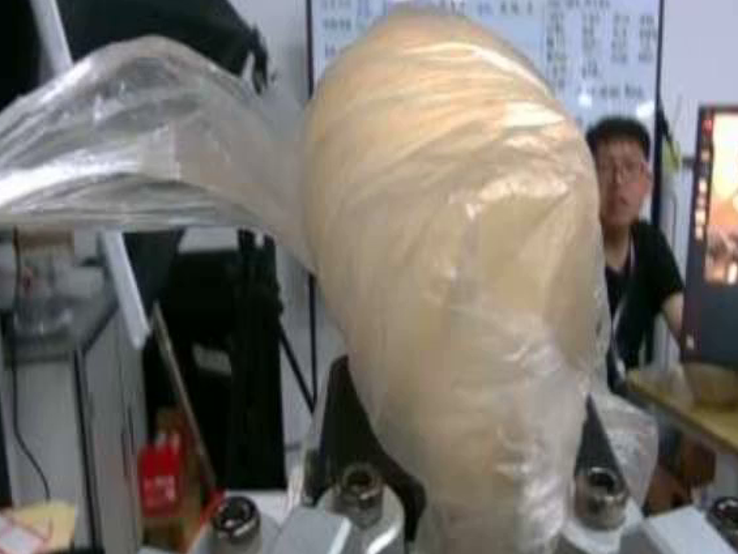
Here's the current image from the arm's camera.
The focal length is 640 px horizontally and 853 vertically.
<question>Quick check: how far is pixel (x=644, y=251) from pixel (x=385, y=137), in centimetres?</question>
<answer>214.2 cm</answer>
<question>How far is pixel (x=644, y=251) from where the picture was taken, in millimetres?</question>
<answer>2045 mm</answer>
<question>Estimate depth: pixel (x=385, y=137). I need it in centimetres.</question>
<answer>10.7 cm</answer>
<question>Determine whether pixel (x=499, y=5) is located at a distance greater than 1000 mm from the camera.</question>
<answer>yes</answer>
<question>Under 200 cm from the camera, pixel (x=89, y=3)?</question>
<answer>yes</answer>
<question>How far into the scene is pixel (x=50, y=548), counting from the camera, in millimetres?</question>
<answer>1151 mm</answer>
